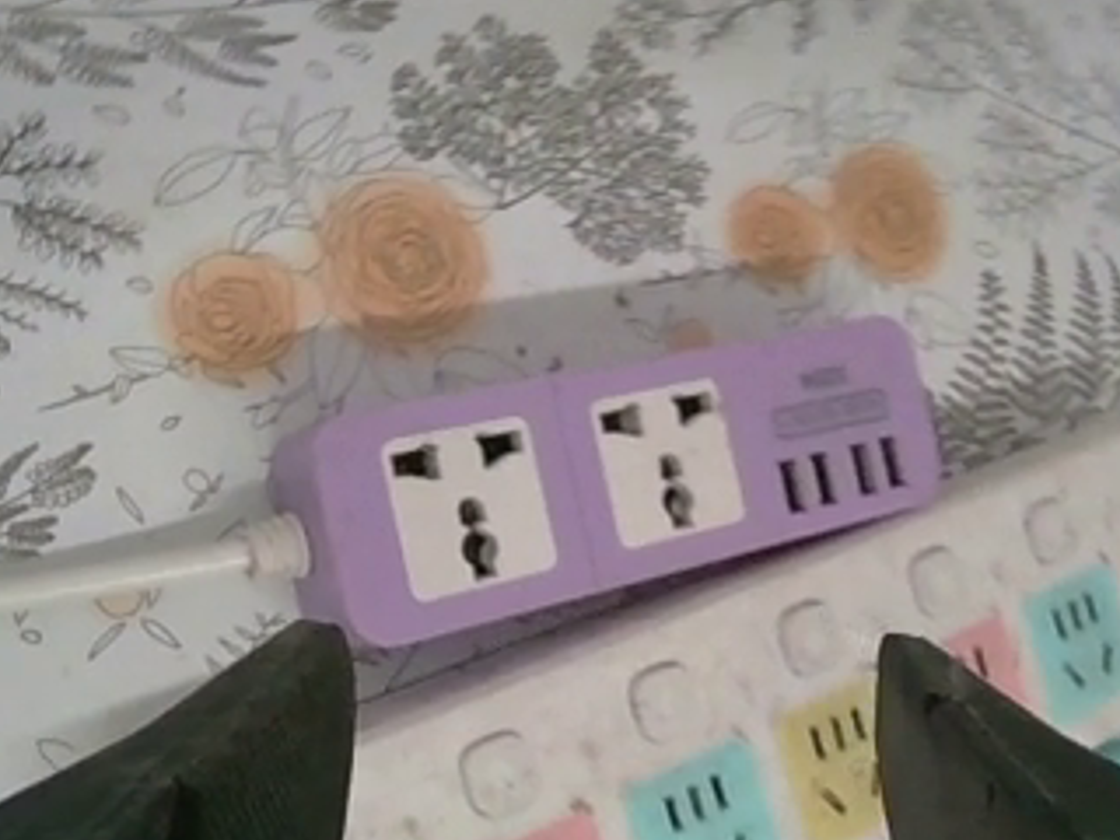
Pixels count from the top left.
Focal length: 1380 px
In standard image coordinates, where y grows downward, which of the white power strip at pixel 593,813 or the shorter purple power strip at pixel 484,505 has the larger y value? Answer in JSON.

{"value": "the white power strip"}

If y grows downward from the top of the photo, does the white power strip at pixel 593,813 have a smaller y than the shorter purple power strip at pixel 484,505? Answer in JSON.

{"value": "no"}

